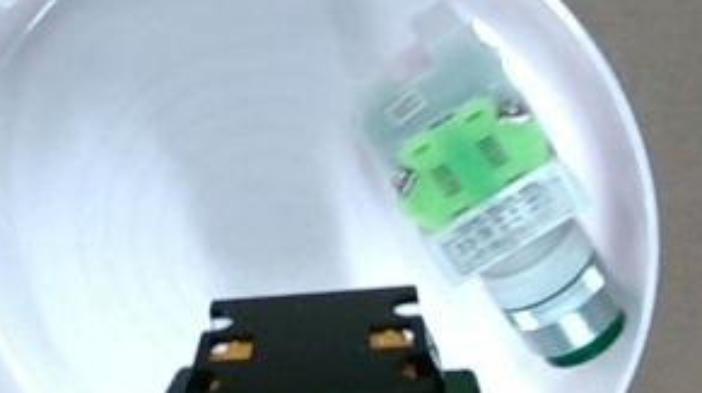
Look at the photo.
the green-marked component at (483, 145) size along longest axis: 34 mm.
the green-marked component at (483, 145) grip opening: 20 mm.
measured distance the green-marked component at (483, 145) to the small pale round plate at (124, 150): 91 mm.
